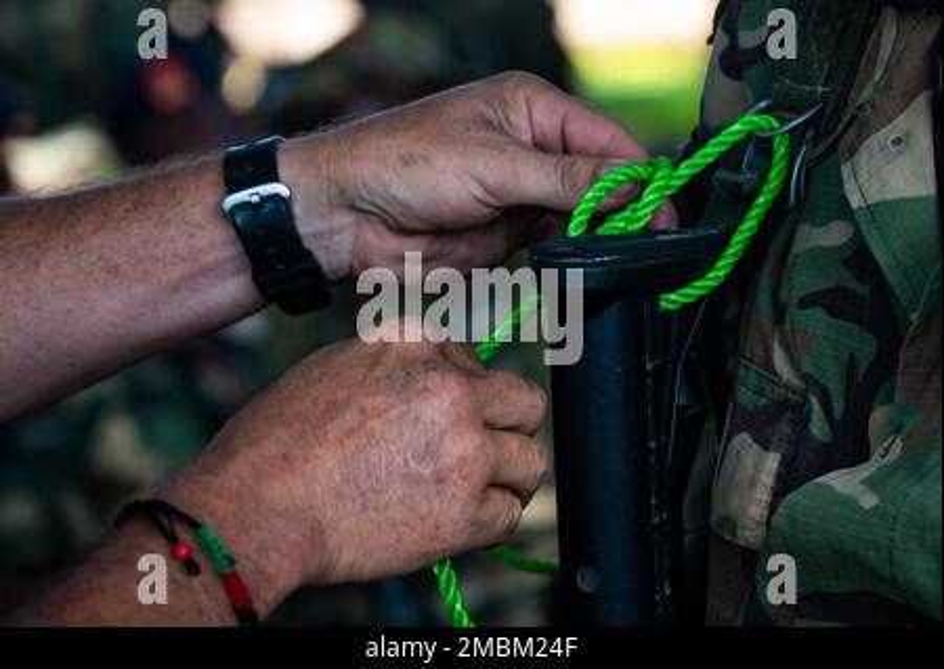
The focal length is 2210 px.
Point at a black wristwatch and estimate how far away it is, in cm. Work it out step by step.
Location: (271, 229)
Endpoints: (240, 147), (303, 311)
Size in pixels = √((303 - 240)² + (311 - 147)²) = 176 px
True size ≈ 7.1 cm
Depth = focal length · true size / size in pixels = 2210 · 7.1 / 176 = 89.2 cm
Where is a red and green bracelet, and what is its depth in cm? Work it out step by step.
Location: (208, 548)
Endpoints: (137, 500), (259, 619)
Size in pixels = √((259 - 137)² + (619 - 500)²) = 170 px
True size ≈ 5.8 cm
Depth = focal length · true size / size in pixels = 2210 · 5.8 / 170 = 75.4 cm
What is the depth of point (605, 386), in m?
0.737
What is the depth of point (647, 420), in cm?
74.4
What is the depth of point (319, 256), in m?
0.906
